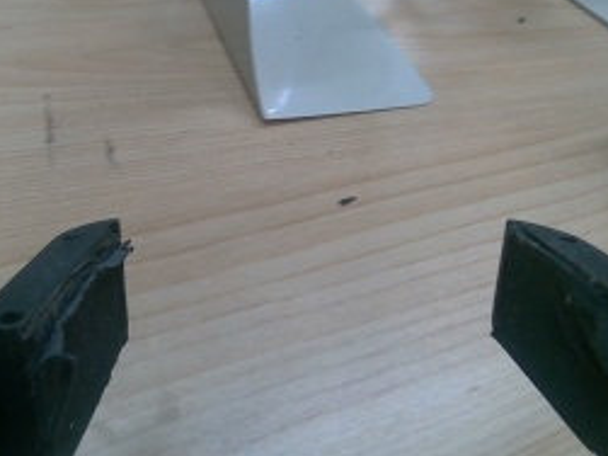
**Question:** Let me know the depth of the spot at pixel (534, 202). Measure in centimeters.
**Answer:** 21 centimeters.

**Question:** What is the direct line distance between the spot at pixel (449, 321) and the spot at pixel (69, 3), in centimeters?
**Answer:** 23 centimeters.

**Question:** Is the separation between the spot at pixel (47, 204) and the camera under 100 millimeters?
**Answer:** No.

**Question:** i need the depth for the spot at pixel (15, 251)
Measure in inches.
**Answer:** 6 inches.

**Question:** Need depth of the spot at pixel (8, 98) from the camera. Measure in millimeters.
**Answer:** 202 millimeters.

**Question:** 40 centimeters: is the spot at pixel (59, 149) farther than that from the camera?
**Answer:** No.

